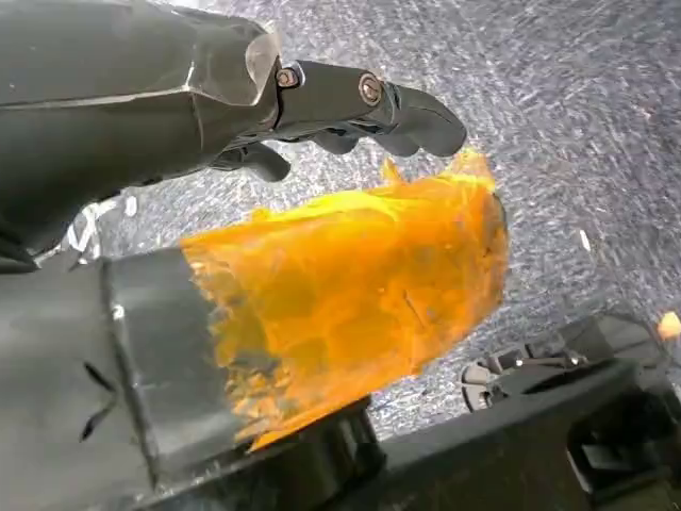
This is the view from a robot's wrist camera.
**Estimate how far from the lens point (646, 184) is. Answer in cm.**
45.8cm

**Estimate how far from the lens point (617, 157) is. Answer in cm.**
47.4cm

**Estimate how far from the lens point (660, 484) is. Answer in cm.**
14.9cm

